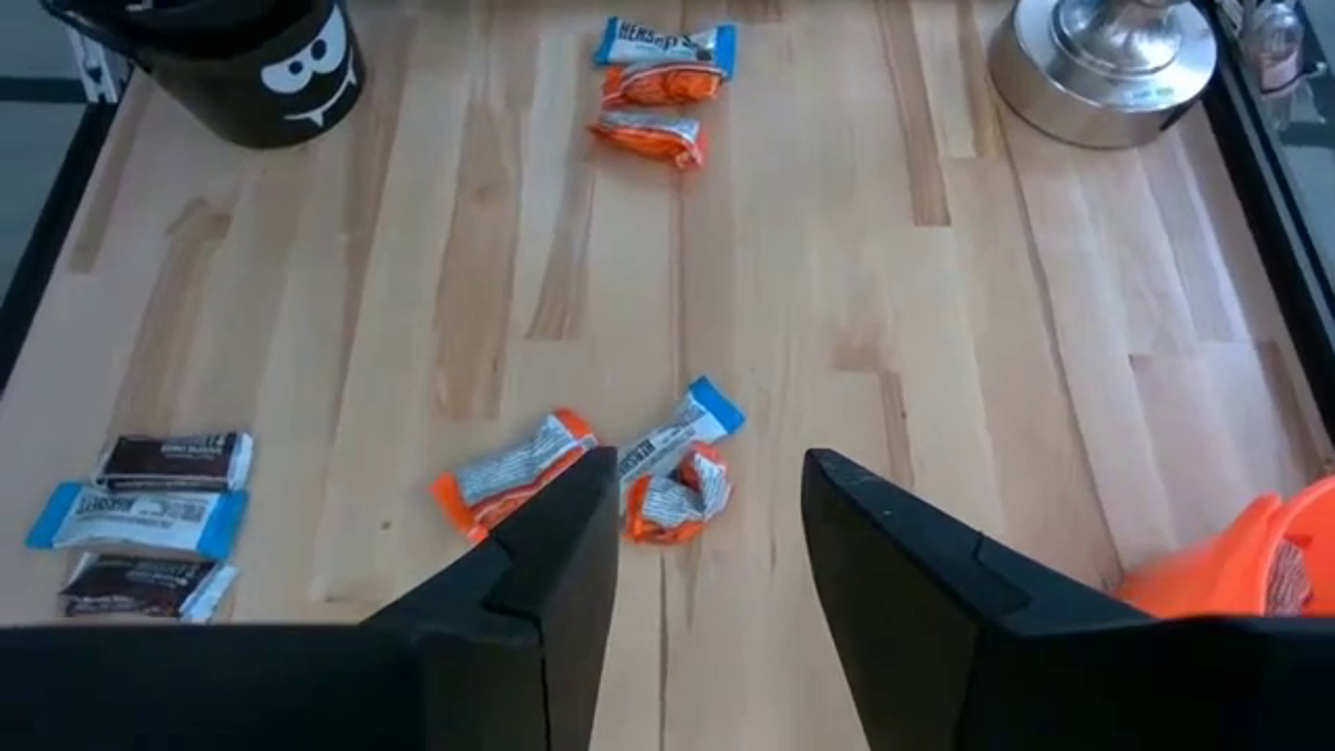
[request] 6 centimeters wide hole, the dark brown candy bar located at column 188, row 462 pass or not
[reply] yes
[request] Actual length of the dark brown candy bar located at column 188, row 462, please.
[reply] approximately 7.6 centimeters
